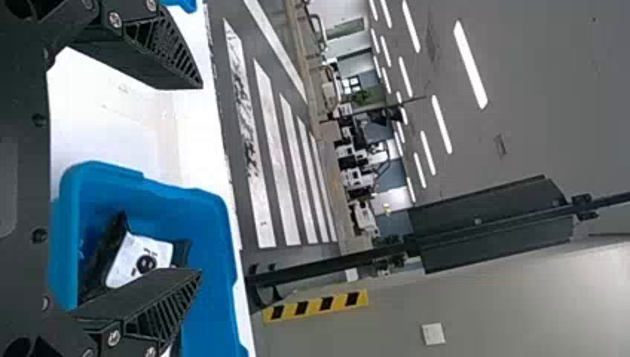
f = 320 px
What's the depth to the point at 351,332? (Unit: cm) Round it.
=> 226 centimetres
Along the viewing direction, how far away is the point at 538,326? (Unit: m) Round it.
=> 2.02 metres
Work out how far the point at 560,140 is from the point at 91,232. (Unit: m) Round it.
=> 3.53 metres
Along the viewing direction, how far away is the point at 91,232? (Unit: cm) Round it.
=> 32 centimetres
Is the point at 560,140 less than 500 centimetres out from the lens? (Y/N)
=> Y
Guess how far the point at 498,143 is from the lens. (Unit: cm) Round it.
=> 419 centimetres
